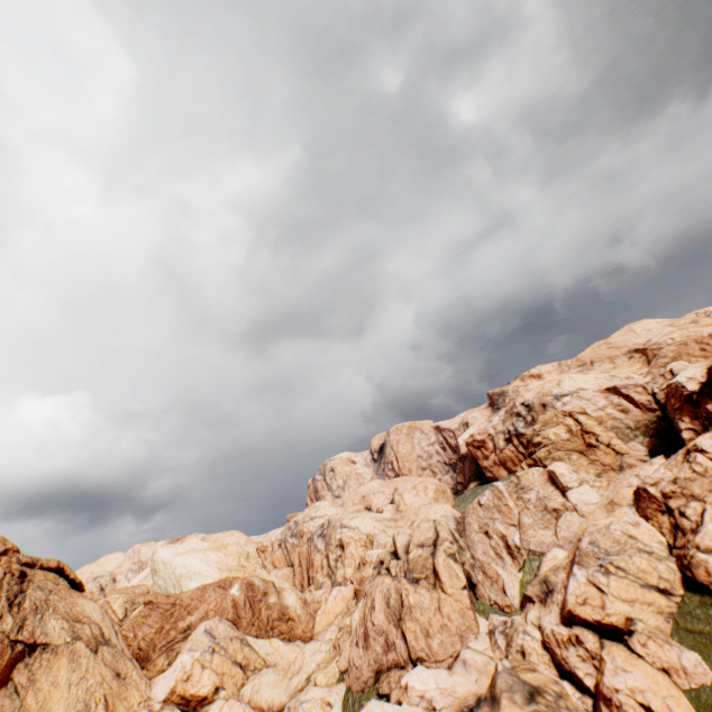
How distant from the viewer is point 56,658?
3177 centimetres

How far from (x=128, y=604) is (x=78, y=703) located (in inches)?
1656

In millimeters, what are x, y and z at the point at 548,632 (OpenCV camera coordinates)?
(11003, 15872, 20552)

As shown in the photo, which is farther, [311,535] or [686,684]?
[311,535]

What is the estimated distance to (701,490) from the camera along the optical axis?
2085 cm

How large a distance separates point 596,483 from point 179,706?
42843mm

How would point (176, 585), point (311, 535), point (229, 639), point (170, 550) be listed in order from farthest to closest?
point (311, 535), point (170, 550), point (176, 585), point (229, 639)

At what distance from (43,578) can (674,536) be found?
5941cm

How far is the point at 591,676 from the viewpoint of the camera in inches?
726

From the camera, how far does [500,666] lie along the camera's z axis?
1993cm

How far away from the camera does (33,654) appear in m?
31.1

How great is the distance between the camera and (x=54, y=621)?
33.7 m

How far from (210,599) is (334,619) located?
20.0 m

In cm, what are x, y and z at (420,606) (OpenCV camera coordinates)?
(490, 1917, 2734)

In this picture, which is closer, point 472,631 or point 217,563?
point 472,631

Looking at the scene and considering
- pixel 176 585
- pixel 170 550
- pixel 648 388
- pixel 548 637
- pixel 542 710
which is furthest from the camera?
pixel 170 550

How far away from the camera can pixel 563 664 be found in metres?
19.6

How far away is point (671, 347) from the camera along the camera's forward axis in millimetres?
30126

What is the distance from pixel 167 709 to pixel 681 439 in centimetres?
5006

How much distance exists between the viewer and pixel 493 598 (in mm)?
26185

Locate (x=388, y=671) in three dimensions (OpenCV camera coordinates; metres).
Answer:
(2.35, 23.33, 26.51)

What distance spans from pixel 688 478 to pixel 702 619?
7515mm

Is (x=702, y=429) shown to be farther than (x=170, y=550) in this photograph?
No
